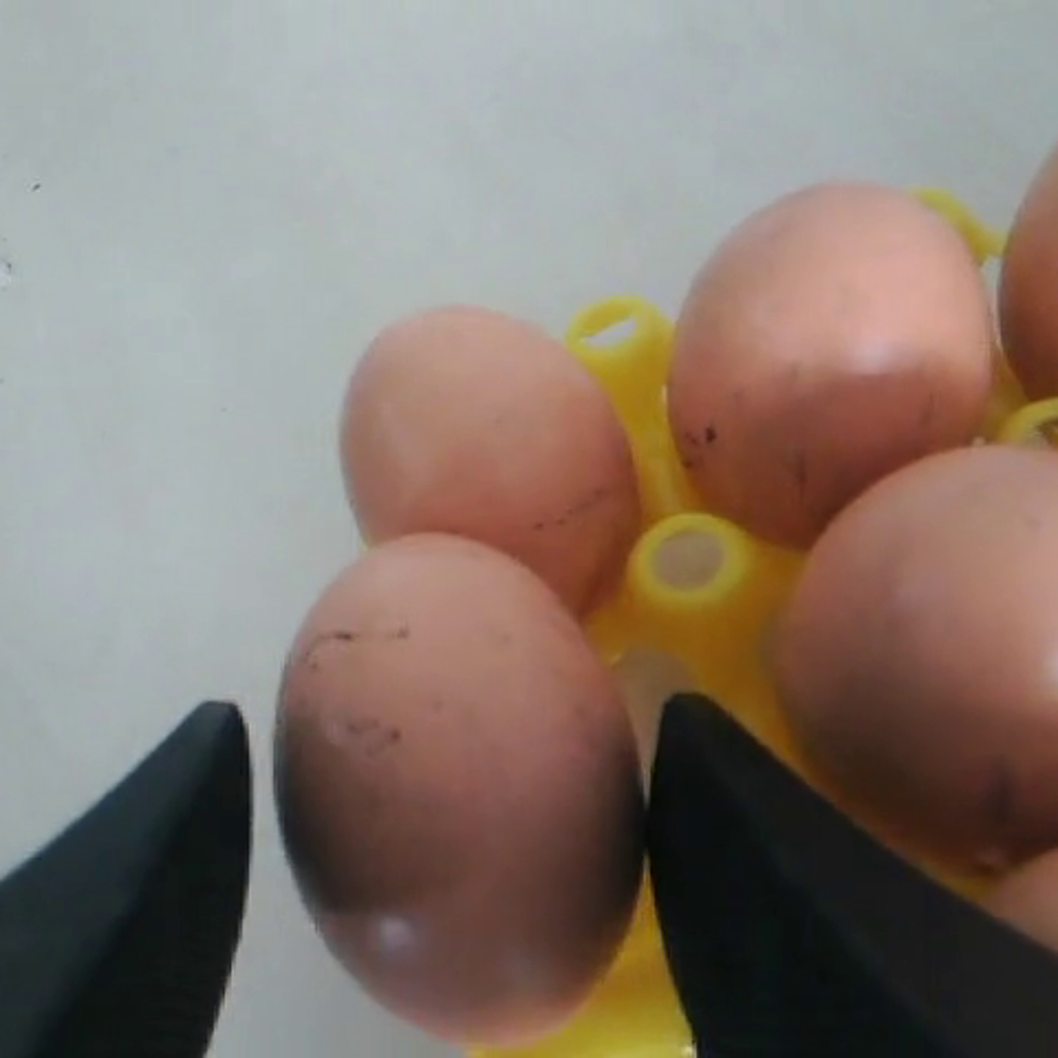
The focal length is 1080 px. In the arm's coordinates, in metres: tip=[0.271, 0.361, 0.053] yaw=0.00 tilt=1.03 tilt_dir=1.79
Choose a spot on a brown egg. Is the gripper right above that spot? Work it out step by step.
Brown egg: pixel (459, 818)
Where the gripper would land: (456, 771)
Error right in the picture ~ 0.005 m
Error up in the picture ~ -0.011 m
Picture right, in the arm's axes = (cos(yaw), sin(yaw)) = (cos(0.00), sin(0.00)) = (1.000, 0.000)
Picture up, in the arm's axes = (-sin(yaw), cos(yaw)) = (0.000, 1.000)
Move = error right * picture right + error up * picture up = 0.005 * (1.000, 0.000) + (-0.011) * (0.000, 1.000) = (0.005, -0.011) m
Goal = tip + move = (0.271, 0.361) + (0.005, -0.011) = (0.276, 0.350) m
Distance to move = sqrt(0.005**2 + (-0.011)**2) = 0.012 m
Lined up (within 0.02 m)? 0.012 < 0.02, so yes
